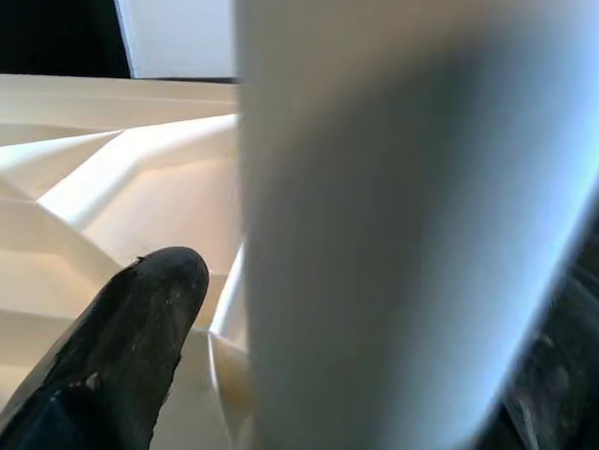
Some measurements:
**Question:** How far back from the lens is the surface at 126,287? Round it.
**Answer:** 0.06 meters

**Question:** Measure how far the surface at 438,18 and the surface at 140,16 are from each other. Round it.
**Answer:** 0.51 meters

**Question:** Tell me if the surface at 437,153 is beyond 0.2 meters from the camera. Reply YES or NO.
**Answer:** NO

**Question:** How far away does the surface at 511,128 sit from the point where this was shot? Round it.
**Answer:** 0.07 meters

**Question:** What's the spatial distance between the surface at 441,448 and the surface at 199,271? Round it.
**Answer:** 0.06 meters

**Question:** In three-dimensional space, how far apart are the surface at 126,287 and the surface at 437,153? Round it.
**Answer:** 0.06 meters

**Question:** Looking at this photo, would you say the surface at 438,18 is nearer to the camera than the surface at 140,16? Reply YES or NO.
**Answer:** YES

